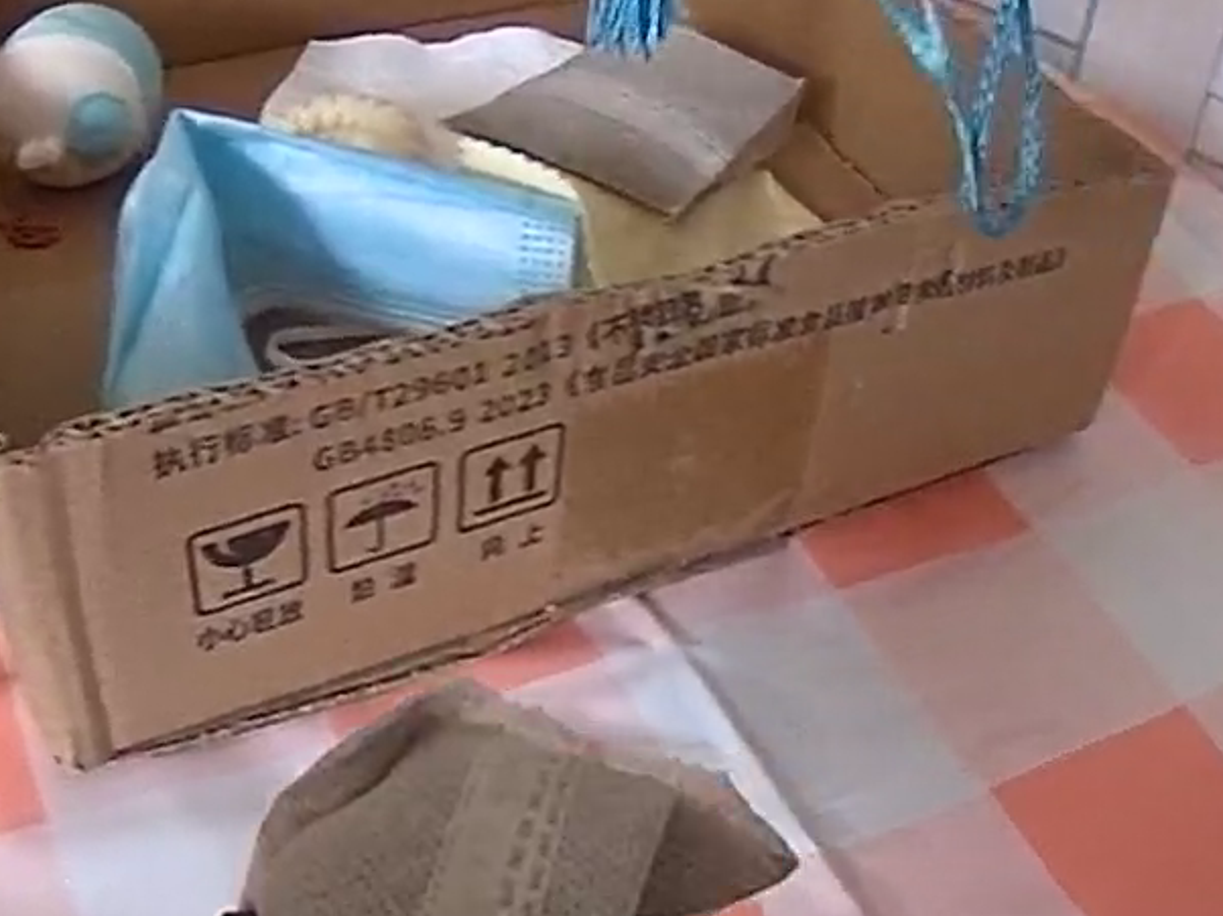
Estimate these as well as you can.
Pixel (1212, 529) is 0.0 cm above the table.
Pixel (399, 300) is 3.5 cm above the table.
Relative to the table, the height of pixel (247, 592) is 3.5 cm.
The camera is 21.4 cm above the table.
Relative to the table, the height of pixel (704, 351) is 6.0 cm.
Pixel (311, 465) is 5.9 cm above the table.
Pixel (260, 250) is 4.1 cm above the table.
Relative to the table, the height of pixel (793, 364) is 5.2 cm.
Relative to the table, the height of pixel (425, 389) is 6.8 cm.
